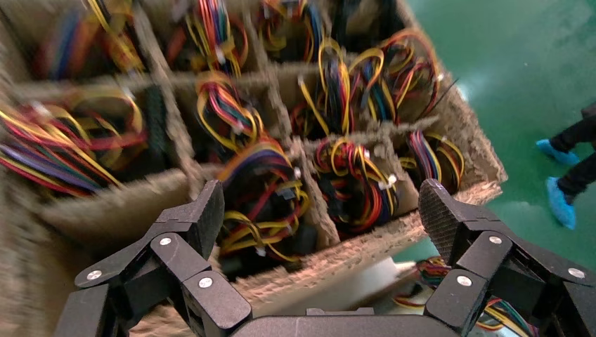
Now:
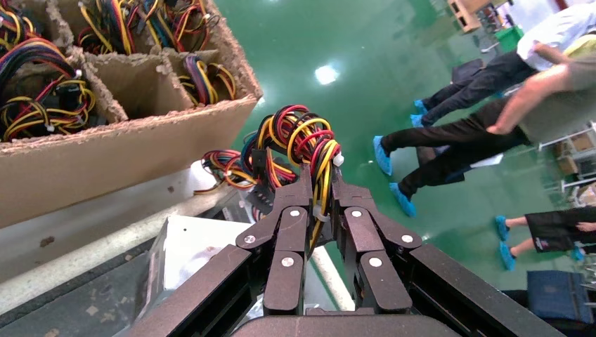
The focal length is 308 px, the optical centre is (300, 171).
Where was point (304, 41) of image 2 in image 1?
[446, 60]
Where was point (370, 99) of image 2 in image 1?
[526, 123]
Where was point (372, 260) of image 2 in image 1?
on the gripper
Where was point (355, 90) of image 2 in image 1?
[507, 112]
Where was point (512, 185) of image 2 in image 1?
out of view
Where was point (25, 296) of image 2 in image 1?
out of view
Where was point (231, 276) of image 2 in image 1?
on the gripper
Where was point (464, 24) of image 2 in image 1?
out of view
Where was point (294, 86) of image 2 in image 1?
hidden
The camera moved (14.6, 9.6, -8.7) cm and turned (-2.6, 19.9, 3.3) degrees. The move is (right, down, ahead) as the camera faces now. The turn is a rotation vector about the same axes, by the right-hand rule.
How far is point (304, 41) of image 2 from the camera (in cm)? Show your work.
Match in image 1: (446, 60)
Lens distortion: small
Without the rotation = (446, 60) rotated by (2.6, -19.9, -3.3) degrees = (325, 50)
Disparity in x = 325 - 304 = 21 px
Pixels from centre = 325 - 300 = 25 px
Depth = (focal length * move right - pixels from centre * move ahead) / disparity = (308 * 14.6 - 25 * (-8.7)) / 21 = (4496.8 - (-217.5)) / 21 = 4714.3 / 21 = 224.5 cm
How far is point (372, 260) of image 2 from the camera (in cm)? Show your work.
Match in image 1: it moves with the camera, so can't triangulate
Depth ≈ 8.9 cm
